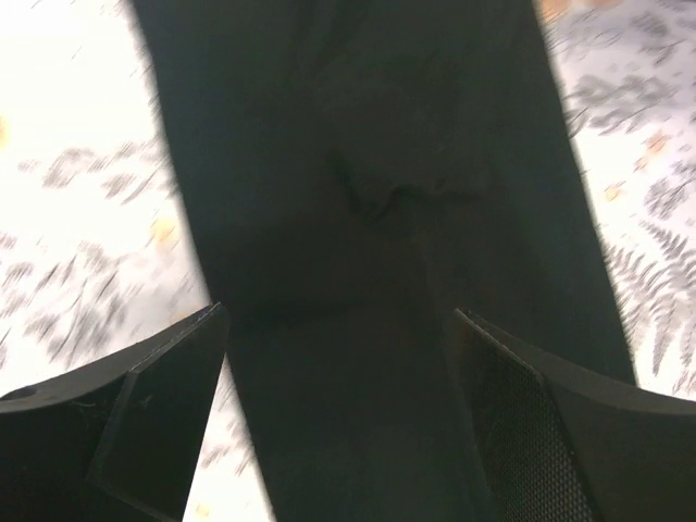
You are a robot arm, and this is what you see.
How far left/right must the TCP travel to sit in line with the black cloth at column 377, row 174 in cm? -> 2.2 cm to the right
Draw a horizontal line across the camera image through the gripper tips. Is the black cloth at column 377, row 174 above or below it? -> Above
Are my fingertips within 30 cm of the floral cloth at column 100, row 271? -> Yes
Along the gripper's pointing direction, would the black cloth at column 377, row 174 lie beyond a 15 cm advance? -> No
